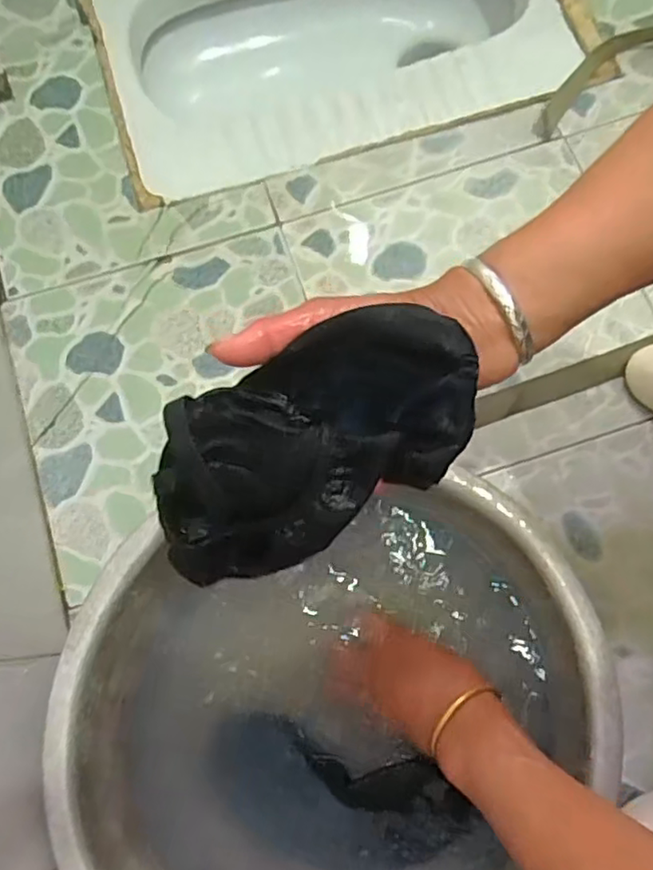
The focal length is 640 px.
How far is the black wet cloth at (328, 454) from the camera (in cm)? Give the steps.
Endpoints: (159, 522), (476, 352)
Real span ≈ 18.0 cm
Span in pixels = √((476 − 159)² + (522 − 352)²) = 360 px
Distance from the camera = focal length × real span ÷ span in pixels = 640 × 18.0 ÷ 360 = 32.0 cm
